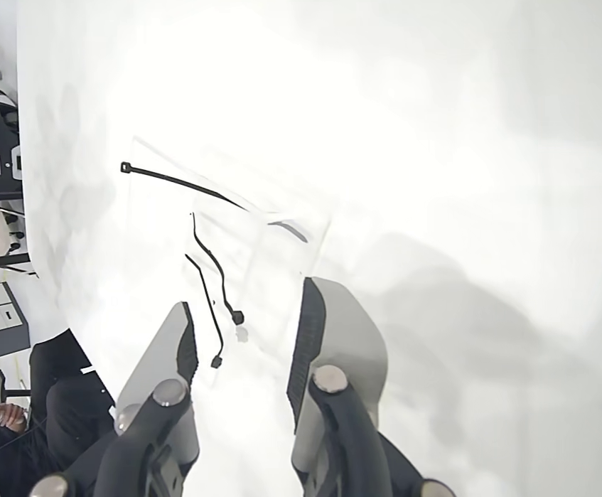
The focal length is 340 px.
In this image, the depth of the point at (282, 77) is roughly 156 millimeters.
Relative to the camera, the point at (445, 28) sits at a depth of 117 millimeters.
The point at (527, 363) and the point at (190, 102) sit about 199 millimeters from each other.
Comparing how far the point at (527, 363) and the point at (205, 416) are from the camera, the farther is the point at (205, 416).
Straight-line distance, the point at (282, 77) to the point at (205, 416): 233 millimeters.
